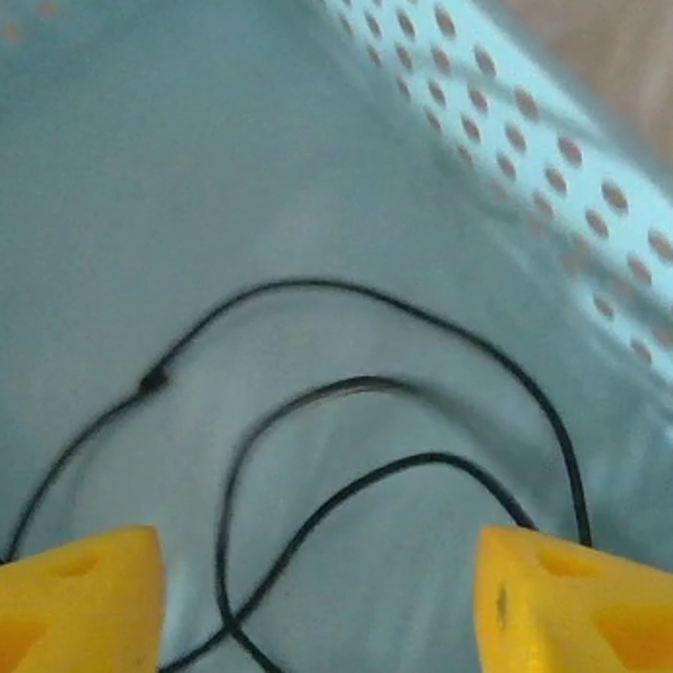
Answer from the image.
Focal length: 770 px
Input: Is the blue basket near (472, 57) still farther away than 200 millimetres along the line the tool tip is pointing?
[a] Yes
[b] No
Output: b
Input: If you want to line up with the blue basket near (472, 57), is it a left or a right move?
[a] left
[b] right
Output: b
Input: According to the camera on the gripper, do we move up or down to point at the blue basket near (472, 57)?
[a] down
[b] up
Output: b
